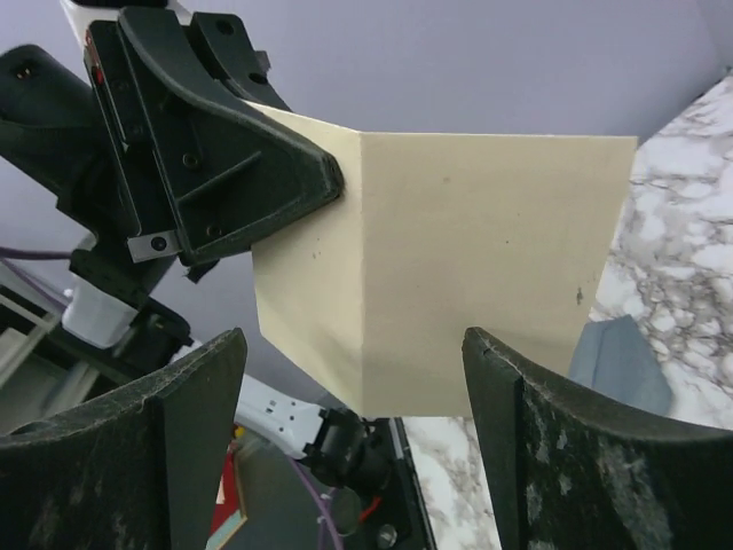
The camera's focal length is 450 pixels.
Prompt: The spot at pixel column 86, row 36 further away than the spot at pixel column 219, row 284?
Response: nope

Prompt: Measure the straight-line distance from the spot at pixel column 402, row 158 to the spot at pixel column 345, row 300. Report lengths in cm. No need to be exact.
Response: 5

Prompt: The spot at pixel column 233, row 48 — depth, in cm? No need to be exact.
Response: 19

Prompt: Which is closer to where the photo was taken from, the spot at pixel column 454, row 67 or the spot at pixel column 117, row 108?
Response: spot at pixel column 117, row 108

